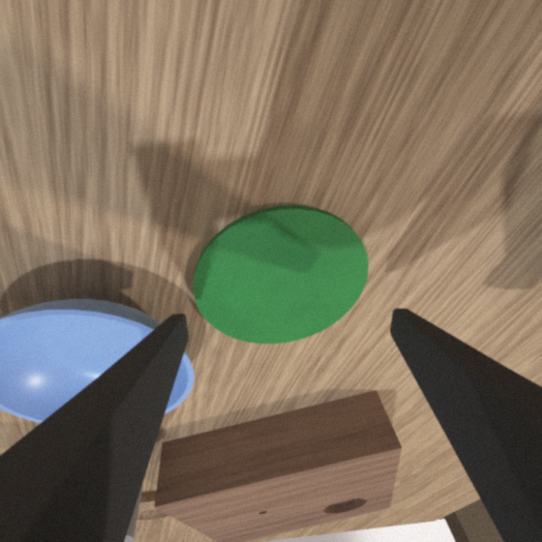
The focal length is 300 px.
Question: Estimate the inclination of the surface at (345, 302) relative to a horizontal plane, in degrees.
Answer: 0°

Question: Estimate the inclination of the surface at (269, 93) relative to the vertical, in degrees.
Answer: 90°

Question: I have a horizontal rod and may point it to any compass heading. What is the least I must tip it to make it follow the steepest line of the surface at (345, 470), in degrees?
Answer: 0°

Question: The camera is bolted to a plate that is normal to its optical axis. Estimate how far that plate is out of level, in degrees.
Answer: 40°

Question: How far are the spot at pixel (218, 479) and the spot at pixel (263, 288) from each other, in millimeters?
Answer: 173 mm

